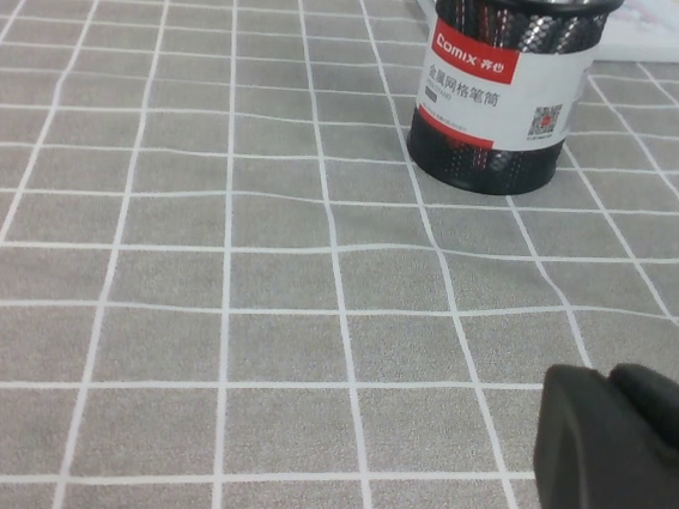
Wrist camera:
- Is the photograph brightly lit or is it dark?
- The photograph is brightly and fairly evenly lit.
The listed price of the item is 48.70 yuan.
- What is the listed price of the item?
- 48.70 yuan
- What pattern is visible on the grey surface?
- The grey surface bears a grid of white lines.
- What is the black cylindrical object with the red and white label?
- It is a metal mesh pen holder.
- Depth reading at the holder @ (498, 100), in metres? Answer in a sentence.
- Relative to the camera, the holder @ (498, 100) sits at a depth of 0.331 m.
